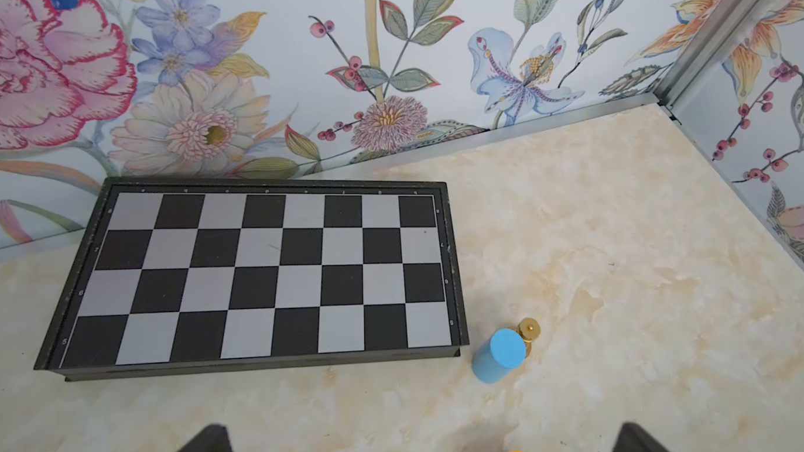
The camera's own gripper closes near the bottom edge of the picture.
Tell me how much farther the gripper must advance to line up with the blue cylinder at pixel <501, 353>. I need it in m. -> That'd be 0.170 metres.
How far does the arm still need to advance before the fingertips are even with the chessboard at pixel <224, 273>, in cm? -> Around 21.4 centimetres to go.
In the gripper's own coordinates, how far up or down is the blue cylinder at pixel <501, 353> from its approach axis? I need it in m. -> Shift 0.136 metres down.
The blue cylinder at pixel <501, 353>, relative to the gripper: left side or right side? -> Easy: right.
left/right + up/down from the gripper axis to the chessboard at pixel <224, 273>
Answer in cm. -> You'd move 16.6 centimetres to the left and 9.5 centimetres down.
